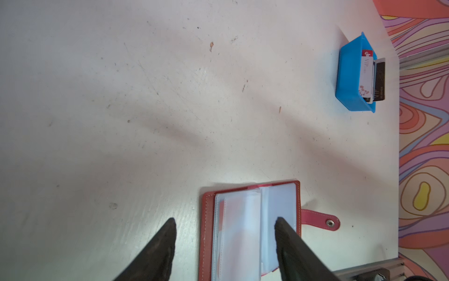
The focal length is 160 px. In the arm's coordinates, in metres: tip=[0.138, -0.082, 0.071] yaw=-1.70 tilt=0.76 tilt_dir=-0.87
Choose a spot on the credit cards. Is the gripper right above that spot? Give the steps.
Credit cards: pixel (367, 75)
Where the gripper would land: (186, 200)
Gap right in the image ≈ 0.339 m
Gap up in the image ≈ 0.179 m
Image right, in the arm's axes = (cos(yaw), sin(yaw)) = (cos(-1.70), sin(-1.70)) = (-0.129, -0.992)
Image up, in the arm's axes = (-sin(yaw), cos(yaw)) = (0.992, -0.129)
Move = gap right × image right + gap up × image up = 0.339 × (-0.129, -0.992) + 0.179 × (0.992, -0.129) = (0.134, -0.359) m
New position = tip + move = (0.138, -0.082) + (0.134, -0.359) = (0.272, -0.441) m
Distance to move = √(0.134² + (-0.359)²) = 0.383 m
Lined up (within 0.02 m)? 0.383 ≥ 0.02, so no
